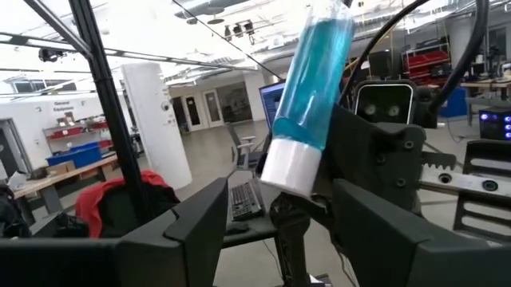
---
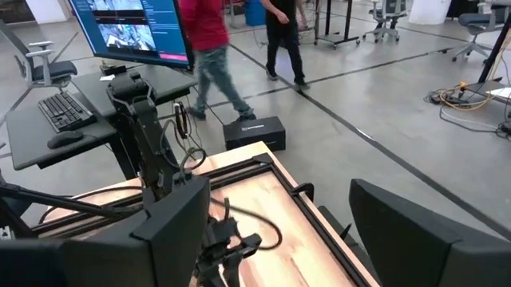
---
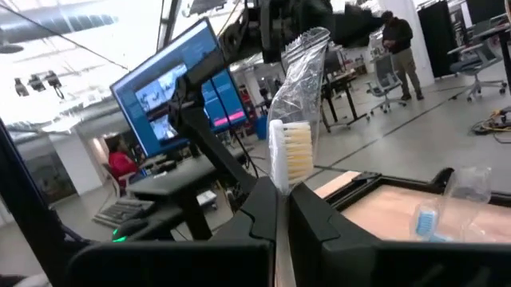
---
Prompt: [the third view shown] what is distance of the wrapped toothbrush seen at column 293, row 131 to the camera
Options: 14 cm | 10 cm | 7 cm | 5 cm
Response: 10 cm

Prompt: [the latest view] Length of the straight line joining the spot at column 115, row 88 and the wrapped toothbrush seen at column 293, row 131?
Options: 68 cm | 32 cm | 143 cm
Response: 143 cm

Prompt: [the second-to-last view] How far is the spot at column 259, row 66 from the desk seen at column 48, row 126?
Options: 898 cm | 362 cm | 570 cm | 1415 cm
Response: 362 cm

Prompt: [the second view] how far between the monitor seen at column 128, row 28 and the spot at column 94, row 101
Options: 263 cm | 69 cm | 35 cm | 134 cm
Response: 35 cm

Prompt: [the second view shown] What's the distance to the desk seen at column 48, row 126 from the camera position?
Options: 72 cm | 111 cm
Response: 111 cm

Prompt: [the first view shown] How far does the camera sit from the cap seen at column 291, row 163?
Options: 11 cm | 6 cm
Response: 11 cm

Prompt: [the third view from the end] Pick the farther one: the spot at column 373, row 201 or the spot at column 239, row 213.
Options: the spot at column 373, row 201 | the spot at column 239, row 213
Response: the spot at column 239, row 213

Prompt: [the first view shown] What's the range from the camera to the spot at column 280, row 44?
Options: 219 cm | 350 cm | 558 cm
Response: 558 cm

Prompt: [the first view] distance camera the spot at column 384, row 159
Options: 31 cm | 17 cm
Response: 17 cm

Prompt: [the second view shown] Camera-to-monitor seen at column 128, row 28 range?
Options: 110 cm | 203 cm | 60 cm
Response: 110 cm

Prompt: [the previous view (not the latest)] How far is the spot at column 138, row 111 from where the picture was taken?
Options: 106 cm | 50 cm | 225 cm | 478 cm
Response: 50 cm

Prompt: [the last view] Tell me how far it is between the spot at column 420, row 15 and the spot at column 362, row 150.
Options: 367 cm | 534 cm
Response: 367 cm

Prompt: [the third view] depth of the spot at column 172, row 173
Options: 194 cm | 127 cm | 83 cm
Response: 127 cm

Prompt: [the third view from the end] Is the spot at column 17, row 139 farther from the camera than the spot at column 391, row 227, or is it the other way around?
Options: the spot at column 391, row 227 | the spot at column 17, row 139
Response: the spot at column 17, row 139

